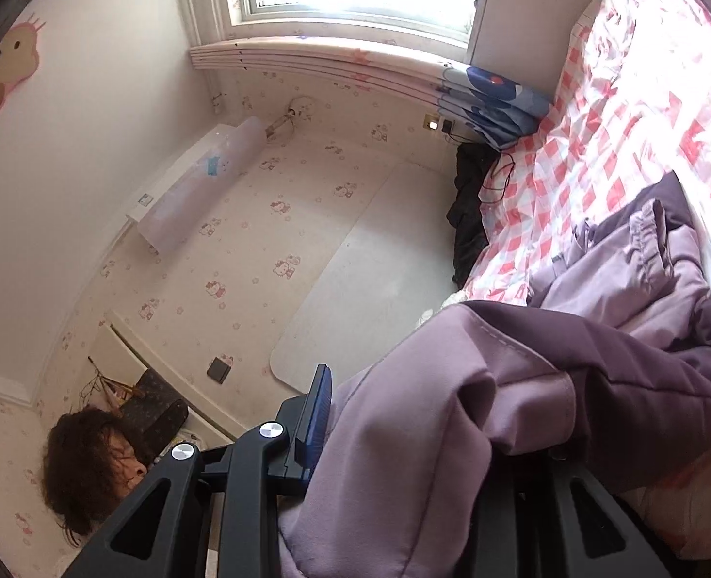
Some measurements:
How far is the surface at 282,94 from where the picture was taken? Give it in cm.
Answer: Roughly 167.9 cm
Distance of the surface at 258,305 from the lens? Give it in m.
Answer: Roughly 1.348 m
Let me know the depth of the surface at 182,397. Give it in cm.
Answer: Roughly 114.1 cm
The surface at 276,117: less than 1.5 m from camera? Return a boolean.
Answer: False
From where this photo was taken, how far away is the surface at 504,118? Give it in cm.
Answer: Roughly 102.8 cm
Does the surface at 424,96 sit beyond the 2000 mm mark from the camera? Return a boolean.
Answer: False
